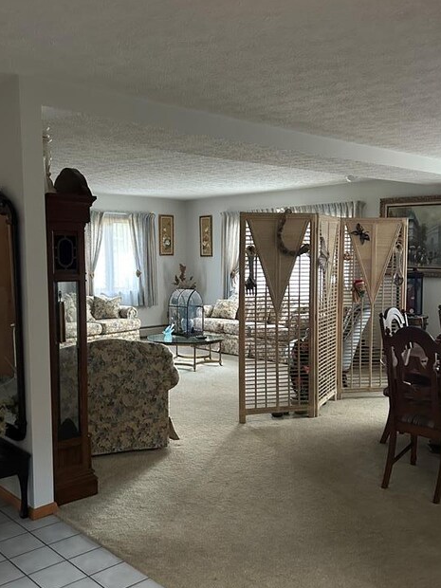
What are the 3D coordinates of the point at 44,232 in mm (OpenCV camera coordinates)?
(-1025, -354, 3479)

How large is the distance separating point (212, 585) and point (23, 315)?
5.92 feet

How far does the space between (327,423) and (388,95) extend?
9.91 ft

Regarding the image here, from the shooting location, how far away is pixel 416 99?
374 centimetres

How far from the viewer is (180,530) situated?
3.37 m

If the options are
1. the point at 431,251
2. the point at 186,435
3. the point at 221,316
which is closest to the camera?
the point at 186,435

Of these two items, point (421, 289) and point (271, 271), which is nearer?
point (271, 271)

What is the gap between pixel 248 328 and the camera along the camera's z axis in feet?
18.8

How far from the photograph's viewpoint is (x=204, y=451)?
4.71 m

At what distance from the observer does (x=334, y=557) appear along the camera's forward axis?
121 inches

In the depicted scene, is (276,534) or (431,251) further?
(431,251)

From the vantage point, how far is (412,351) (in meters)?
4.05

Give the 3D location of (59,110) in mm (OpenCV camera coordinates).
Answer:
(-936, -1064, 3497)

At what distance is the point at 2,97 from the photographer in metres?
3.41

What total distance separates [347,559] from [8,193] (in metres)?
2.75

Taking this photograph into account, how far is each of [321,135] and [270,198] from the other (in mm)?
4855

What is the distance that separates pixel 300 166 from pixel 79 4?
3.86 m

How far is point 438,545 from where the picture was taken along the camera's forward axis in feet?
10.4

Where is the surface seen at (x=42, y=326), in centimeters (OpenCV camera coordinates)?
(-105, 19, 349)

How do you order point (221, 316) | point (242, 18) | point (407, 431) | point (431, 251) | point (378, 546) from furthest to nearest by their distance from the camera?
point (221, 316)
point (431, 251)
point (407, 431)
point (378, 546)
point (242, 18)

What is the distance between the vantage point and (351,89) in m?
3.53

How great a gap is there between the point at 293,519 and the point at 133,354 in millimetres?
1755

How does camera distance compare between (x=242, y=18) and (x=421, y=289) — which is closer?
(x=242, y=18)
